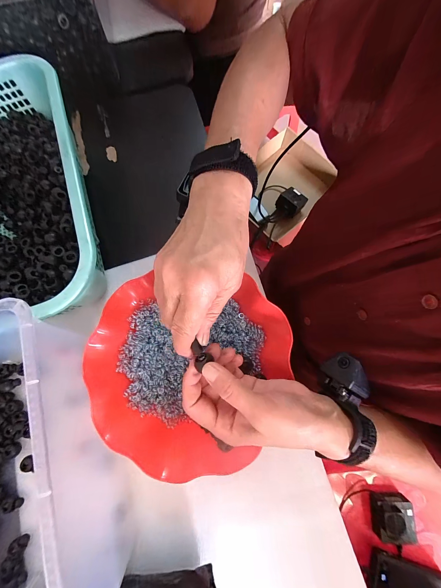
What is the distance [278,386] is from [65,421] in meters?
0.265

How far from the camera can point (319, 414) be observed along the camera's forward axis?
0.671 ft

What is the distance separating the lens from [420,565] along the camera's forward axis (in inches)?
18.91

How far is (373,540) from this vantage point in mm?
497

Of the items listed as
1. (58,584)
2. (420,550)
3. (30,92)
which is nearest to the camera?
(58,584)

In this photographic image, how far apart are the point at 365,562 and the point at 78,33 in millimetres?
1069

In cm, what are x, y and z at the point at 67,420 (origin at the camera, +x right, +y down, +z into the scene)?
(-19.1, 15.7, 29.6)

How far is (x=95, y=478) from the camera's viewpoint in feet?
0.923

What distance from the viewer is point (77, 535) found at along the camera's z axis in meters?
0.245

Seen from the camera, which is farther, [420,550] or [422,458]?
[420,550]

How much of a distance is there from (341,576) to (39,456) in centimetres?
33.9

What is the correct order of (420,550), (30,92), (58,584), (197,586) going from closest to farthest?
(58,584)
(197,586)
(30,92)
(420,550)

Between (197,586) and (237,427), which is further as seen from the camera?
(197,586)

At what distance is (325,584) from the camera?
26.3 centimetres

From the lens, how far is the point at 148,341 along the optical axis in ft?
0.952

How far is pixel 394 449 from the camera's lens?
238mm

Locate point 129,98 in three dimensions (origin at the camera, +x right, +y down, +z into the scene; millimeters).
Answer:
(-172, -368, 447)

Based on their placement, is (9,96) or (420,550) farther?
(420,550)

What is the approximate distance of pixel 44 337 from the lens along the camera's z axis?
300mm

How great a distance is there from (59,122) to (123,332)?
0.892 feet

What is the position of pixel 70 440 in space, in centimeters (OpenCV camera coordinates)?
(-18.1, 17.7, 28.8)

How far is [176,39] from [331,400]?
2.318 ft

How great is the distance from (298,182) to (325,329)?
64.5 cm
